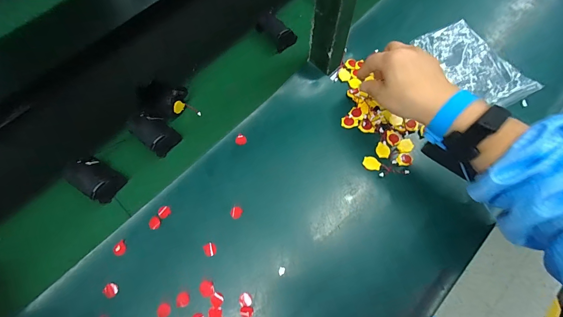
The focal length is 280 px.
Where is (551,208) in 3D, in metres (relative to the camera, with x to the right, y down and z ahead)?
(0.230, 0.043, 0.256)

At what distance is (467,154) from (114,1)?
1029 mm

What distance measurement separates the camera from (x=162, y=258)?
1.199 feet

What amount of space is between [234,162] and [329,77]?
21.5 centimetres

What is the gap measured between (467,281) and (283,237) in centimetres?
103.3

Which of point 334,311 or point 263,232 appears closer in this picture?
point 334,311

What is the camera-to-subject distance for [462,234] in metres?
0.378

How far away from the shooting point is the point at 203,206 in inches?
15.67

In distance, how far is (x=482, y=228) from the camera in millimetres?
376

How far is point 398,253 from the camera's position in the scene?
0.374 meters

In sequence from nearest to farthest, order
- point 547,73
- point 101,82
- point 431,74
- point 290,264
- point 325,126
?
1. point 431,74
2. point 290,264
3. point 325,126
4. point 547,73
5. point 101,82

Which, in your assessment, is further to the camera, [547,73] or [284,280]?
[547,73]

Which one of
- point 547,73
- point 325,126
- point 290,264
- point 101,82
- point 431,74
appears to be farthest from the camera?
point 101,82

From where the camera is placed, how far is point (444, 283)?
35.6 cm

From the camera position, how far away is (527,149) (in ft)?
0.892

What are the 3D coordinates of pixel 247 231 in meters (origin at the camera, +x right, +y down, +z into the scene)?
(-0.048, 0.101, 0.383)

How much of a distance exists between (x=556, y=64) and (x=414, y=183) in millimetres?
351

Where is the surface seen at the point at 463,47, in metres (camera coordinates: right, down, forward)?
(0.317, -0.194, 0.523)

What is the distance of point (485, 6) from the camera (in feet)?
1.906

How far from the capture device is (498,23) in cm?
55.6

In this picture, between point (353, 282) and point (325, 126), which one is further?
point (325, 126)

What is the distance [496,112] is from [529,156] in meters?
0.060

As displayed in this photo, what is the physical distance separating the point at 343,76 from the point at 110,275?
17.90 inches
